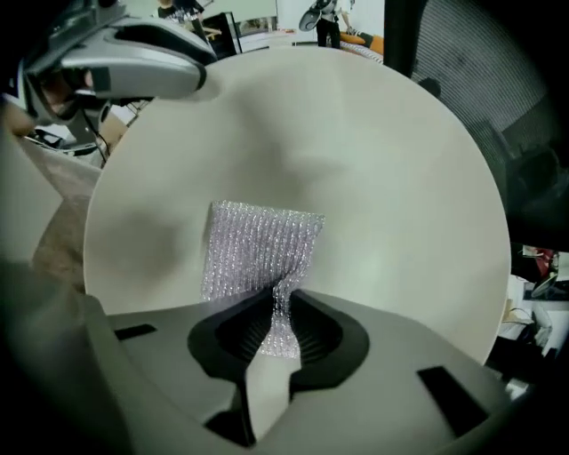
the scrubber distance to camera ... 11.1cm
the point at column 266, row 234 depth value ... 11.2cm
